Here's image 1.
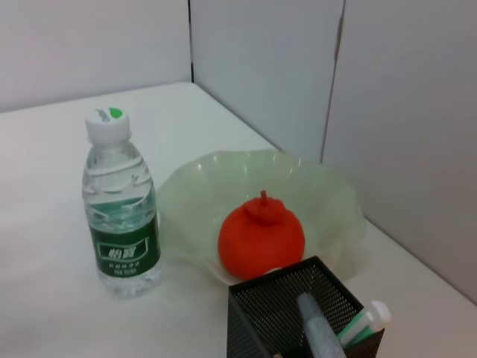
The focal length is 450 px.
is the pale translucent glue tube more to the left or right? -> right
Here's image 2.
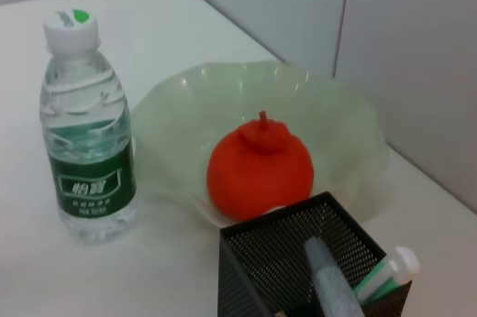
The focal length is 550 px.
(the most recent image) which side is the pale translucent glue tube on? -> right
